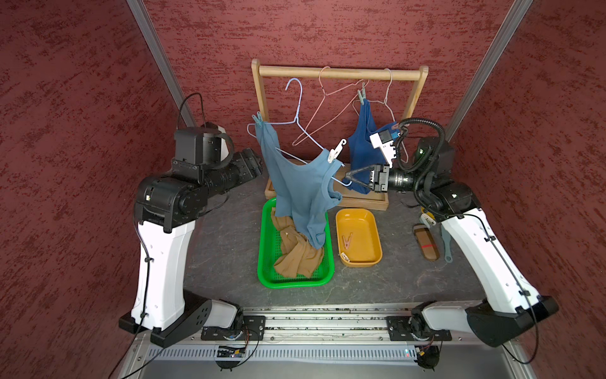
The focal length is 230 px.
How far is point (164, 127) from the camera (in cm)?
87.6
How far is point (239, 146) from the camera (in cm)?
116.5
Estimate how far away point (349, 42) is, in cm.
79.6
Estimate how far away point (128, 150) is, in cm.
70.3
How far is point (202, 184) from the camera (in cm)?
37.5
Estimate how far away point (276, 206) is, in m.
0.97
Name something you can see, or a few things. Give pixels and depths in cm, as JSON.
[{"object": "teal clothespin", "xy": [362, 98], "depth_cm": 86.6}]
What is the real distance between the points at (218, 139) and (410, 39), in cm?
77.6
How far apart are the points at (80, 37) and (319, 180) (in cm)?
68.3
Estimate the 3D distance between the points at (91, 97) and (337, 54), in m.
0.74
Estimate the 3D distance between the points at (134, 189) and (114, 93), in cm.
28.4
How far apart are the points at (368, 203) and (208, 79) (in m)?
0.84
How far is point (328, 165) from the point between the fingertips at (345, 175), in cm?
5.6
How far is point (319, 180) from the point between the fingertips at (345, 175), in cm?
8.7
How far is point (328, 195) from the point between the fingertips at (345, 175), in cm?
12.2
